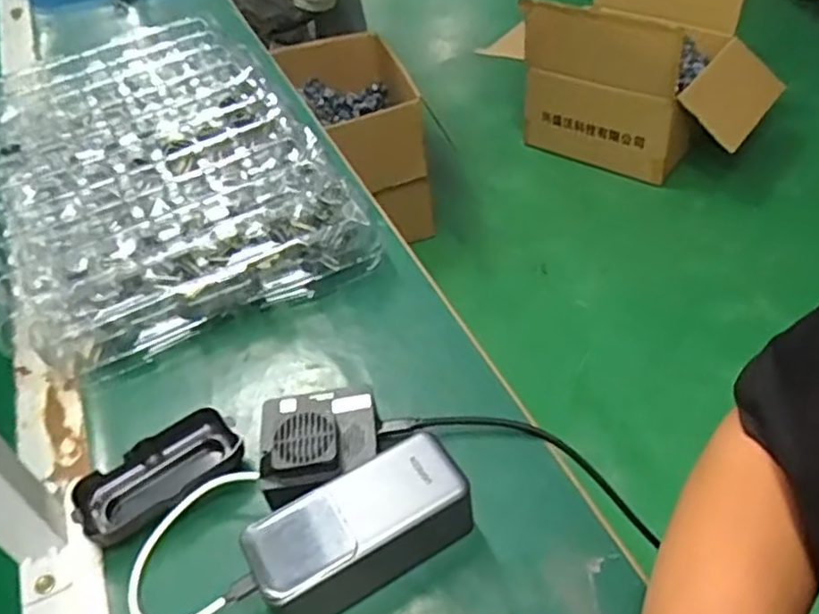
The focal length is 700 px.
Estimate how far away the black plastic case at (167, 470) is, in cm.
48.2
